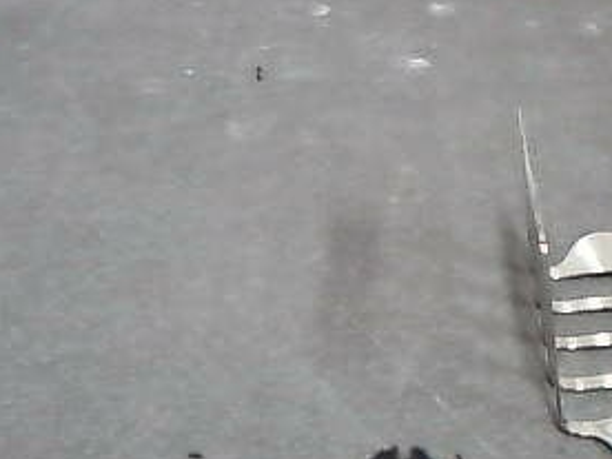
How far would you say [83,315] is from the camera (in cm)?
33.4

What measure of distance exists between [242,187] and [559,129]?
0.14 m

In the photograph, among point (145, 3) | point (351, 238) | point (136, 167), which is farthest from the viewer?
point (145, 3)

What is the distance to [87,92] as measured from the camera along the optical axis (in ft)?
1.56

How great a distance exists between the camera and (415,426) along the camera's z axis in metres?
0.28

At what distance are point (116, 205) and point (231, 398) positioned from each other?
0.397 ft

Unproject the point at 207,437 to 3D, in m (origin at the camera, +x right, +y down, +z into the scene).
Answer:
(-0.028, 0.059, 0.285)

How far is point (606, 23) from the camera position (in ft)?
1.74

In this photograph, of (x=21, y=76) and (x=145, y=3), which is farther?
(x=145, y=3)

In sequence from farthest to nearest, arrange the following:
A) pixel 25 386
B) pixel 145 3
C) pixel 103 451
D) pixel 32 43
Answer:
pixel 145 3 → pixel 32 43 → pixel 25 386 → pixel 103 451

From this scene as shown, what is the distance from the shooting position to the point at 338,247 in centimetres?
36.3

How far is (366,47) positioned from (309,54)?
2.9 centimetres

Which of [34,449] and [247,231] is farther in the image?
[247,231]

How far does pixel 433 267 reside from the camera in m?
0.35

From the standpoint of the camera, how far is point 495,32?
52.3 centimetres

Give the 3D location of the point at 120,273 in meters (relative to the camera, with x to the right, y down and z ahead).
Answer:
(-0.063, 0.015, 0.354)

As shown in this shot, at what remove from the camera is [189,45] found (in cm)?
51.7

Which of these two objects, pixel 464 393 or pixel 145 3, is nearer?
pixel 464 393

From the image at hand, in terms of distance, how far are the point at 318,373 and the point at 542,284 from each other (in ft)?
0.28

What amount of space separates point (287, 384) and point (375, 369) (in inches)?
1.09

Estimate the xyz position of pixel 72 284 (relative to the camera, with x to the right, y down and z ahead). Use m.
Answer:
(-0.078, 0.019, 0.349)

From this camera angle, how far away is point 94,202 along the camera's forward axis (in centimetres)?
39.3

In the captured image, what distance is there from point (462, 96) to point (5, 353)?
0.782 feet
